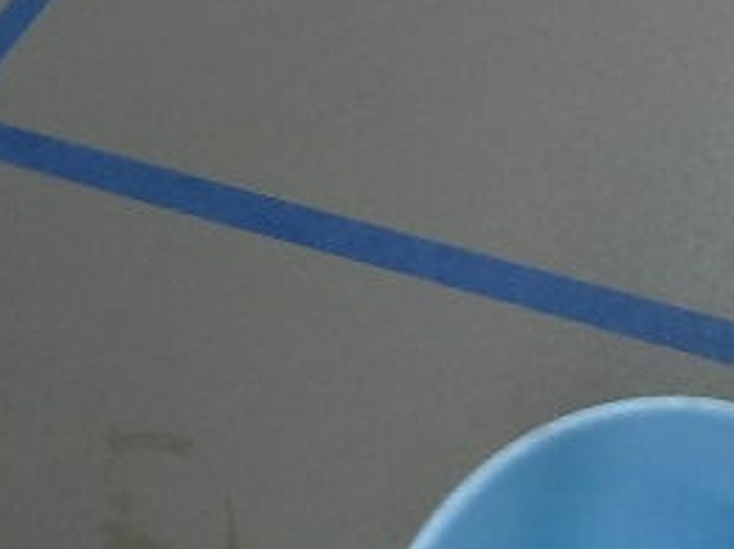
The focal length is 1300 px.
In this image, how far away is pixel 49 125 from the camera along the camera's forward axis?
1.060ft

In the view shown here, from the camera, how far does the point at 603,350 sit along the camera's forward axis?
0.27m

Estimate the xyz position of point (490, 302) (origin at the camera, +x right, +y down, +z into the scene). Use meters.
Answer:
(0.026, 0.006, 0.278)

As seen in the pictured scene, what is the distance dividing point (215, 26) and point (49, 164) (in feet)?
0.18

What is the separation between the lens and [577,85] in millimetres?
307

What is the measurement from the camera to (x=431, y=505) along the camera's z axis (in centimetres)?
25.6

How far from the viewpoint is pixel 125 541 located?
262 mm

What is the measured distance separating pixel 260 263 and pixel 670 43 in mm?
113

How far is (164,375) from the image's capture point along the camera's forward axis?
280 millimetres

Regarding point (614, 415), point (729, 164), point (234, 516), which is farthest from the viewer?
point (729, 164)

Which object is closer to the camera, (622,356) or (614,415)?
(614,415)

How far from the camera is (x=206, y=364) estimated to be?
28.0cm

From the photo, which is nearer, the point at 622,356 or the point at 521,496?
the point at 521,496

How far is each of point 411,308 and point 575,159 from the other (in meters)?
0.05

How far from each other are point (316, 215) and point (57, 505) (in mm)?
80

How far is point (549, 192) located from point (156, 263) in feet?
0.29

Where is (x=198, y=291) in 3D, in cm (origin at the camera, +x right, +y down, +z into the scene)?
(-3.6, 0.3, 29.1)

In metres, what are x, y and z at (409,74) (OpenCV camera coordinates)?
(0.010, -0.049, 0.316)

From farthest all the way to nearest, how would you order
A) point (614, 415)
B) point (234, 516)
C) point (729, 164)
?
point (729, 164), point (234, 516), point (614, 415)

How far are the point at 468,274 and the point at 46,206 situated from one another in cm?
9.9

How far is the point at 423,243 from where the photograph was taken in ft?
0.95

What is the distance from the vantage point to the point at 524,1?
325mm

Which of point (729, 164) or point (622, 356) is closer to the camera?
point (622, 356)
